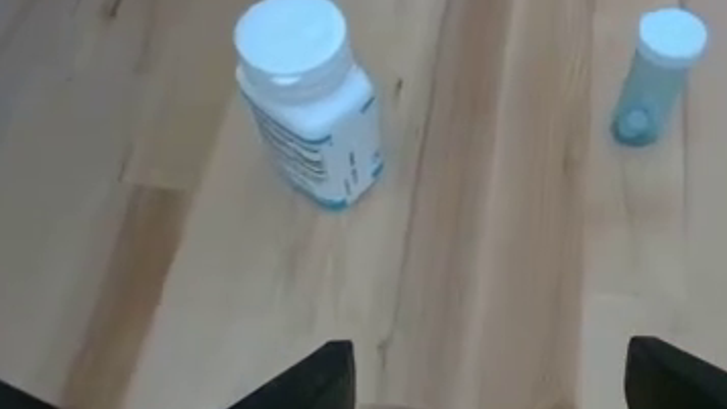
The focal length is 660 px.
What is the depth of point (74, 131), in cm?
31.5
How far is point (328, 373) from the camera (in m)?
0.09
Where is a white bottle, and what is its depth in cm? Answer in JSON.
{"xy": [304, 82], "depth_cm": 22.6}
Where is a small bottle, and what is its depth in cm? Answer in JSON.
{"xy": [670, 31], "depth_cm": 25.7}
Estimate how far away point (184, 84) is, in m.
0.33
